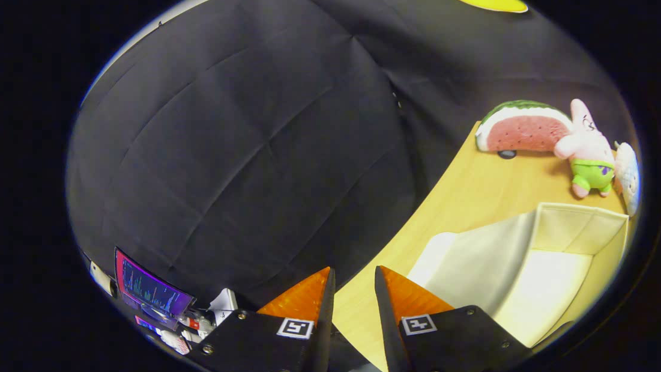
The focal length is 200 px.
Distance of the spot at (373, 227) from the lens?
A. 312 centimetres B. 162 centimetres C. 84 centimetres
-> C
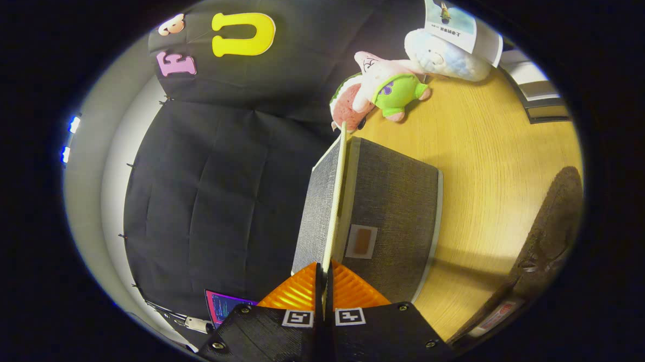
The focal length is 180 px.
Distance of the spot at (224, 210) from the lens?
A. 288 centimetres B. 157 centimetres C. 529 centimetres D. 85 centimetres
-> D
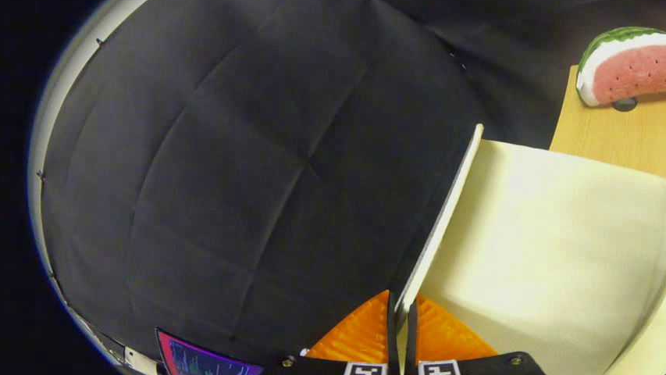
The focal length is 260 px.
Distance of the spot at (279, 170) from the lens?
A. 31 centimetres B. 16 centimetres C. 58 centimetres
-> C
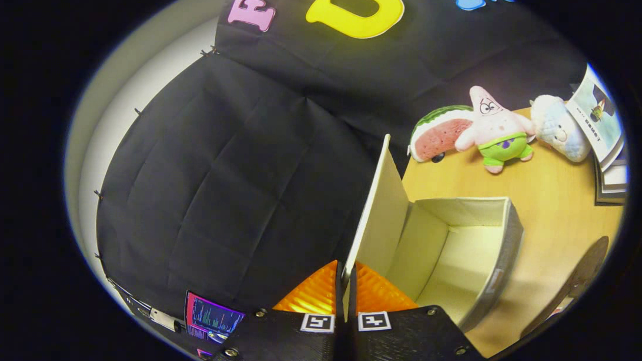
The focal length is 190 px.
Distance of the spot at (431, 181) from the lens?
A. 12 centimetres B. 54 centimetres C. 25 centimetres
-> B
